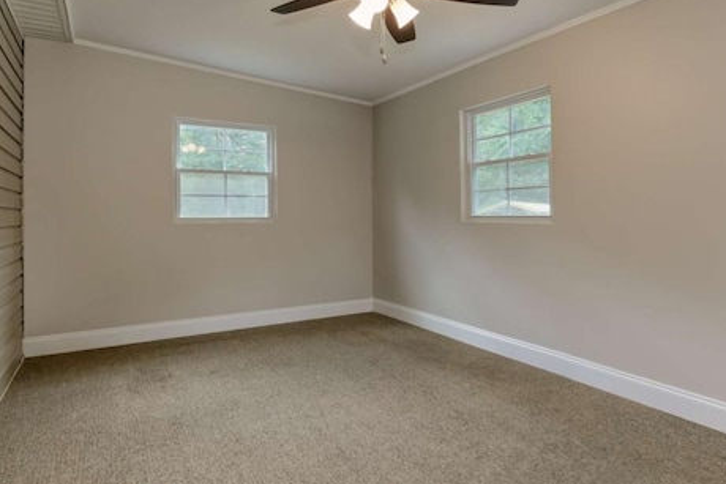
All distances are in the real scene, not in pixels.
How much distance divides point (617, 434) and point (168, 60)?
4575 millimetres

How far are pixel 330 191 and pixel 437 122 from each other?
151 cm

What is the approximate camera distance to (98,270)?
14.0 ft

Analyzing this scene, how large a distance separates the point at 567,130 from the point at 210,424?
3010mm

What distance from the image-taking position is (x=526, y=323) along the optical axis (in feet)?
12.0

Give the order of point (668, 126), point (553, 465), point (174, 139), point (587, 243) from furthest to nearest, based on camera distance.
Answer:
point (174, 139) > point (587, 243) > point (668, 126) > point (553, 465)

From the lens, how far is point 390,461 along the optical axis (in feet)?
7.66

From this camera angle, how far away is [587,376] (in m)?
3.21

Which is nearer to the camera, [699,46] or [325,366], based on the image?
[699,46]

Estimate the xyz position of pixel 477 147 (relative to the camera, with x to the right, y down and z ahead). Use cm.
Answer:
(105, -87, 419)

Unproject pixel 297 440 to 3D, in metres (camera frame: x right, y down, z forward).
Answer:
(-0.34, 1.04, 2.57)

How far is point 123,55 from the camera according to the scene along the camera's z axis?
4221mm

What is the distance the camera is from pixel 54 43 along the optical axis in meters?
3.97

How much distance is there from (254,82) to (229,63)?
1.50 feet

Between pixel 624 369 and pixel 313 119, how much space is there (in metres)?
3.82

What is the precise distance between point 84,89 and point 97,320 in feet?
6.57

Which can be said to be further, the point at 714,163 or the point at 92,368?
the point at 92,368

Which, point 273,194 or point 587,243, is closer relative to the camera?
point 587,243

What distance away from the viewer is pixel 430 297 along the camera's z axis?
4.74m

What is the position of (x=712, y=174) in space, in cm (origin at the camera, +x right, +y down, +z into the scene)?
(195, -38, 248)

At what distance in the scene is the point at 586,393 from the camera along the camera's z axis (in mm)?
3081

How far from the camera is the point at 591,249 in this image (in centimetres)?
316

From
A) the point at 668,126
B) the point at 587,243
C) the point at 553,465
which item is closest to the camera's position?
the point at 553,465
